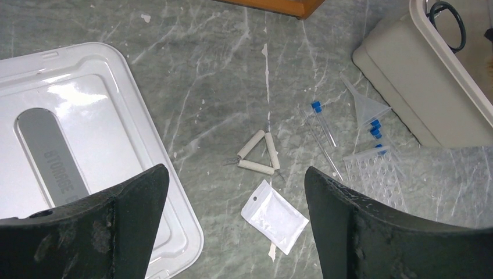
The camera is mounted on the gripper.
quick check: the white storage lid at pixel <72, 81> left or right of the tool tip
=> Left.
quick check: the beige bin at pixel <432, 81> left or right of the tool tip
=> Right.
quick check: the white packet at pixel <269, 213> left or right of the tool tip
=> Right.
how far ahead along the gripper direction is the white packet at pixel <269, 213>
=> 6.3cm.
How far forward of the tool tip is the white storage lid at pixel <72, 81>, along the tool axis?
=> 14.8cm.
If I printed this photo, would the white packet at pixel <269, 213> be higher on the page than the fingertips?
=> No.
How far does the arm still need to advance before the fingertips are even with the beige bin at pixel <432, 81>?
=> 23.3cm.
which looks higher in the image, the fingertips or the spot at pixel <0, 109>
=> The spot at pixel <0, 109>.
